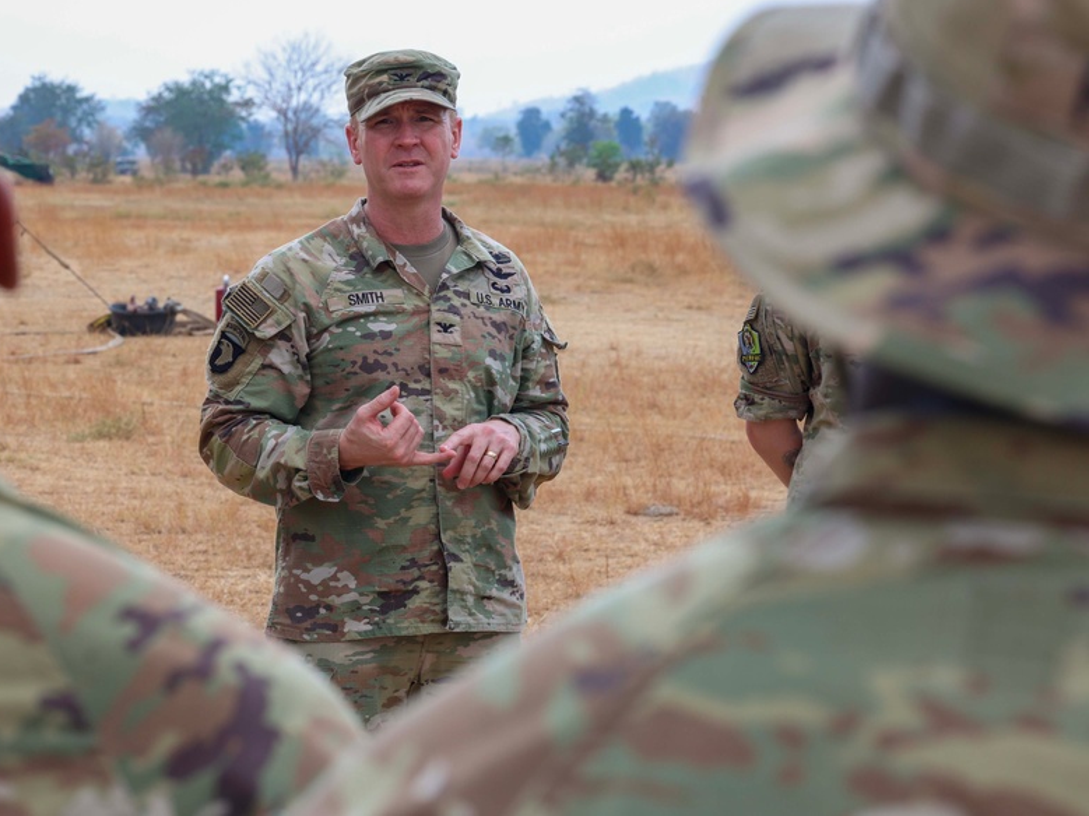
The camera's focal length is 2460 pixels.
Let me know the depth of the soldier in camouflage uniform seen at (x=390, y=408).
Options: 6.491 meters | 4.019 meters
4.019 meters
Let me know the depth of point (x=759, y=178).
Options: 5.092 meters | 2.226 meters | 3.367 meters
2.226 meters
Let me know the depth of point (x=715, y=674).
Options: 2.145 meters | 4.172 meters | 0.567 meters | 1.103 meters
2.145 meters
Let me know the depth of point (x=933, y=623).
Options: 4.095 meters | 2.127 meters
2.127 meters
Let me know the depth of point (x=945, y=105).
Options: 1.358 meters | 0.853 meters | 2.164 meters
2.164 meters
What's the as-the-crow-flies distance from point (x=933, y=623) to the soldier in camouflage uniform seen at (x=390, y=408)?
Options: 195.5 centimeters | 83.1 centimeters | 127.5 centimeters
195.5 centimeters
